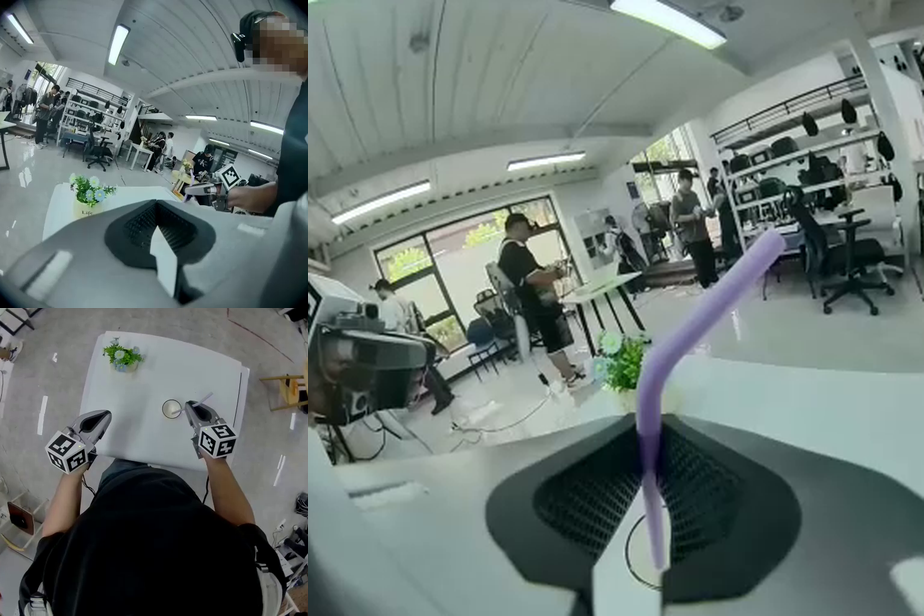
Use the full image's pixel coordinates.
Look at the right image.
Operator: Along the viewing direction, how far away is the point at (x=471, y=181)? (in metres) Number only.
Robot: 3.732
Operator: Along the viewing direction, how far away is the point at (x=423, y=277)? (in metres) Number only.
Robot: 4.200
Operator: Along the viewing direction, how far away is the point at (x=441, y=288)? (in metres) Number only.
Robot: 4.362
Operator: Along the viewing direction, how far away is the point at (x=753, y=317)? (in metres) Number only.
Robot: 2.105
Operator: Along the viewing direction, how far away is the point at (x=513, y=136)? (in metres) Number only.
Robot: 2.668
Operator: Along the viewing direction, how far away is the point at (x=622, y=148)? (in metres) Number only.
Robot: 4.340
